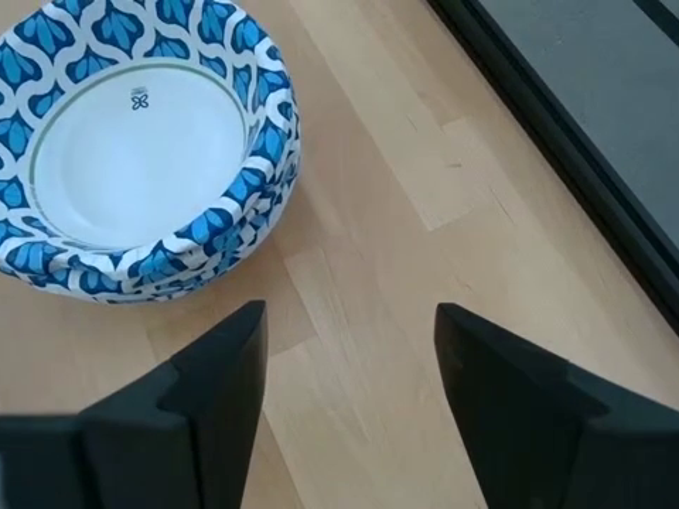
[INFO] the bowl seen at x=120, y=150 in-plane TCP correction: 122 mm left / 18 mm up
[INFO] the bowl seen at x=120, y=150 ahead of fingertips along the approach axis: 186 mm
